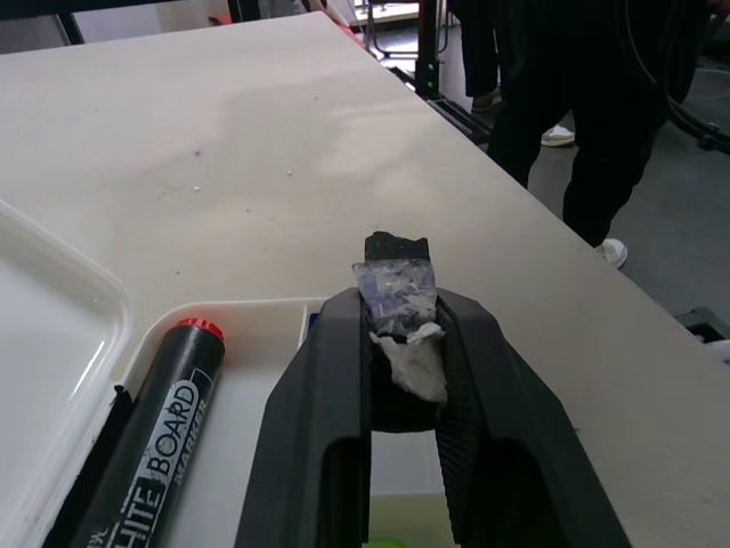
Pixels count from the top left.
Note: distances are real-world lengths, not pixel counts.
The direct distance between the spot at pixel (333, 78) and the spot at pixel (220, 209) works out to 8.0 inches.
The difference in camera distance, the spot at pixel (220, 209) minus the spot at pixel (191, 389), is 3.9 inches.
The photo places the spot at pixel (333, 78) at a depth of 14.7 inches.
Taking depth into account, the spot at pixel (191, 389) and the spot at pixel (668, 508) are 5.0 inches apart.
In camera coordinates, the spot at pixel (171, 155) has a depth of 11.1 inches.
